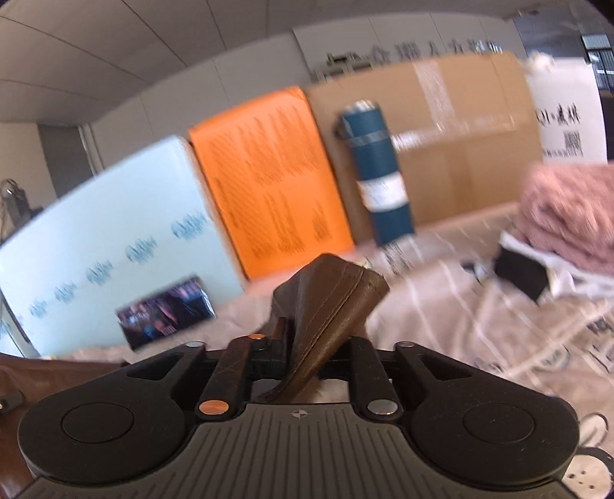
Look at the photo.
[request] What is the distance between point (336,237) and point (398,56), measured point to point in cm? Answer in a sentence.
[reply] The distance of point (336,237) from point (398,56) is about 413.9 centimeters.
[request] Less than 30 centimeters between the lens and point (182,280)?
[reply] No.
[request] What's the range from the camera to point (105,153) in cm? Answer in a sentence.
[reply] The estimated depth of point (105,153) from the camera is 337.2 centimeters.
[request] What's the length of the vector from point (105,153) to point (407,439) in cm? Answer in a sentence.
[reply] Point (407,439) lies at a distance from point (105,153) of about 468.0 centimeters.
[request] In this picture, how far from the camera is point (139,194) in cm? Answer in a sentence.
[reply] The camera is separated from point (139,194) by 37.4 centimeters.
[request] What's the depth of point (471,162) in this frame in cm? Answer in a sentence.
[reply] Point (471,162) lies at roughly 40.1 centimeters from the camera.
